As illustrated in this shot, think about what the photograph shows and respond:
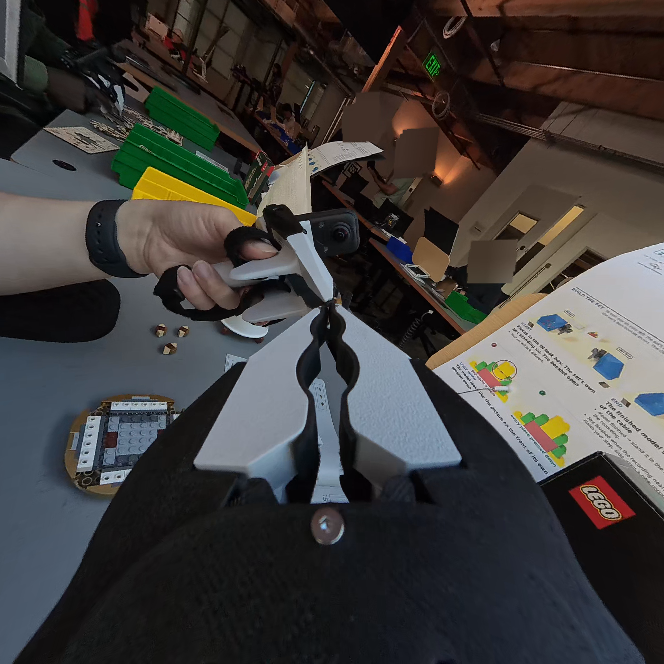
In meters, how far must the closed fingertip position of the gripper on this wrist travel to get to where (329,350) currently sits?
0.462

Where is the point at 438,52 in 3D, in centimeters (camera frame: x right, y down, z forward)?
(171.8, -449.8, 448.7)

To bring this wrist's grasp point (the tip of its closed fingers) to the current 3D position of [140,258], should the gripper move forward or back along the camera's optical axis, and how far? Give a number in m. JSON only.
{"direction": "forward", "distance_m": 0.082}

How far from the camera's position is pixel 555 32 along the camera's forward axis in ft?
10.693

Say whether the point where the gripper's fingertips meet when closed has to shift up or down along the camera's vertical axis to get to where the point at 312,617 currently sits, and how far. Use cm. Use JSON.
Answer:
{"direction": "down", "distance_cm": 5.4}

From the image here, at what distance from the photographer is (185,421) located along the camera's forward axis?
0.244ft

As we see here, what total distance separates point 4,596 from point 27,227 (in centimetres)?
26.3

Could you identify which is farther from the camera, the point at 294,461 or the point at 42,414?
the point at 42,414

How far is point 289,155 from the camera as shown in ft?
13.656

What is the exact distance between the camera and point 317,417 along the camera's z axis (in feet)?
1.447

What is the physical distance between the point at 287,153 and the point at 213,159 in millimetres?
3444

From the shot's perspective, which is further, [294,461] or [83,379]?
[83,379]

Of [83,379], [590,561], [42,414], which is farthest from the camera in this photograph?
[83,379]

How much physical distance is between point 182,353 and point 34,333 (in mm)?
145

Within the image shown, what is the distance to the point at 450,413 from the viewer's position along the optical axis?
0.252 feet

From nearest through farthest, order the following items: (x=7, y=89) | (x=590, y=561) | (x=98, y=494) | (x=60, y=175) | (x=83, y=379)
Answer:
(x=590, y=561) < (x=98, y=494) < (x=83, y=379) < (x=60, y=175) < (x=7, y=89)

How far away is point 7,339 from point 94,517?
0.207 meters

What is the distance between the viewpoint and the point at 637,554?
17.4 centimetres

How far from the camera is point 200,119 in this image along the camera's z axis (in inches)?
51.78

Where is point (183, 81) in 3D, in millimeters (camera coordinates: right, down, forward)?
(-998, -1686, 1872)

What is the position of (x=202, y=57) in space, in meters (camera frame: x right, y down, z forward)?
(-2.092, -4.438, 4.511)

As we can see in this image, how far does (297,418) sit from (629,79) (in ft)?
17.591

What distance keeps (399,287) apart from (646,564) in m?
2.104

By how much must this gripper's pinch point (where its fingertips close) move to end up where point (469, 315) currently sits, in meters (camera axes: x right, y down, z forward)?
(0.966, -0.102, 1.802)

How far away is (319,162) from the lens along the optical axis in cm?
108.4

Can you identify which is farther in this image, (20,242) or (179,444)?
(20,242)

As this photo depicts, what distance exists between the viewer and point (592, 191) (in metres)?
3.704
